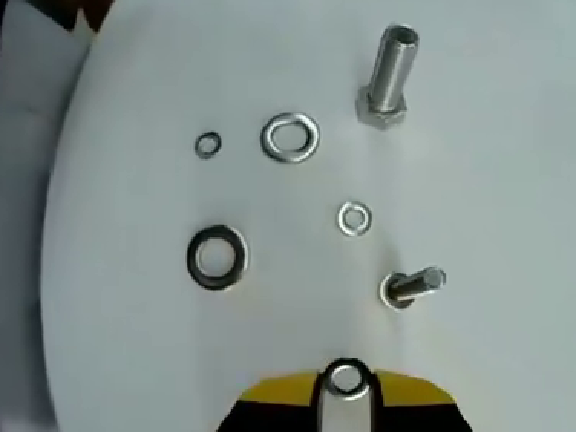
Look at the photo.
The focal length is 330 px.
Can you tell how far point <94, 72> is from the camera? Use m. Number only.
0.237
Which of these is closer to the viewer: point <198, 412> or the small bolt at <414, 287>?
small bolt at <414, 287>
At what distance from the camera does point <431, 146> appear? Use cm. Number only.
18.6
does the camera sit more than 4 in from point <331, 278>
Yes
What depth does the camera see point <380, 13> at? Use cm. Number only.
22.9
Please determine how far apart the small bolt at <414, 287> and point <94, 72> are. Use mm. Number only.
303
